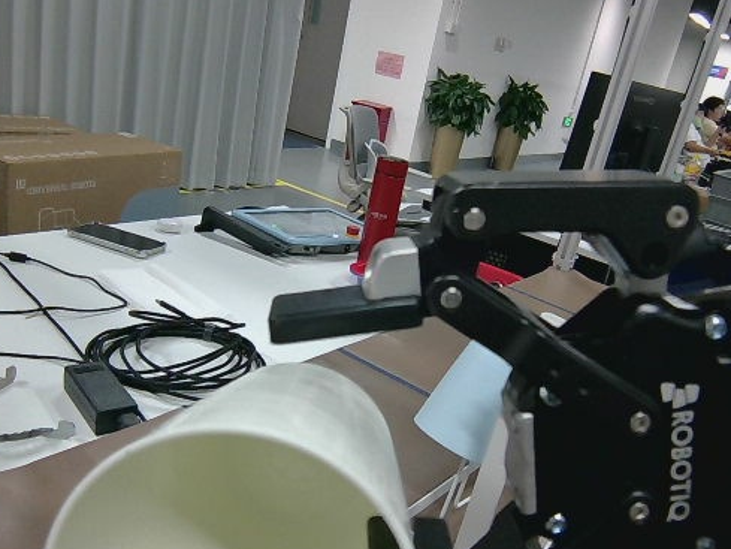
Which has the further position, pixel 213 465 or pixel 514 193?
pixel 213 465

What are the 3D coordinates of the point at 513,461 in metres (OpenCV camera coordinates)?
(0.039, 0.049, 0.180)

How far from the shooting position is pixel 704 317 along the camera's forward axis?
6.79 inches

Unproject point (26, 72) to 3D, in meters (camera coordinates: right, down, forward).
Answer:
(-1.656, -0.984, 3.432)

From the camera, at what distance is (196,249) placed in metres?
1.318

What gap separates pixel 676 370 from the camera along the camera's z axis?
172mm

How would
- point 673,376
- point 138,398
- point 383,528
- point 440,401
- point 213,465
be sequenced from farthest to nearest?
point 138,398 > point 440,401 > point 213,465 > point 673,376 > point 383,528

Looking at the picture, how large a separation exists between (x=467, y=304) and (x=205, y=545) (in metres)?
0.098

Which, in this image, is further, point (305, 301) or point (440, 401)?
point (440, 401)

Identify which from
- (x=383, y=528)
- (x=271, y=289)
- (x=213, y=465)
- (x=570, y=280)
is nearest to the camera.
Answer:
(x=383, y=528)

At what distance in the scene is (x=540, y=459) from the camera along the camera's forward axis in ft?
0.576

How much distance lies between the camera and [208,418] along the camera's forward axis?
0.471 ft

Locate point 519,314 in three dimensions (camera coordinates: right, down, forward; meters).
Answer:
(0.037, 0.010, 0.166)

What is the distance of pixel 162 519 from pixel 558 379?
0.106 meters

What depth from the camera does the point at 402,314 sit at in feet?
0.536

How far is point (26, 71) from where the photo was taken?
3.430 meters

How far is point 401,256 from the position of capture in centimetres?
16.2

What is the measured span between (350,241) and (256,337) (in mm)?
483

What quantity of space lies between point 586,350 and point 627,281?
20 millimetres

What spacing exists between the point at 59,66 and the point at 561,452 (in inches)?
152.83

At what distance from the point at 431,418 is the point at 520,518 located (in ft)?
1.146

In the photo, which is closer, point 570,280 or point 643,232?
point 643,232

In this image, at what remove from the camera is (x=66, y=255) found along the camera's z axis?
1.169 metres
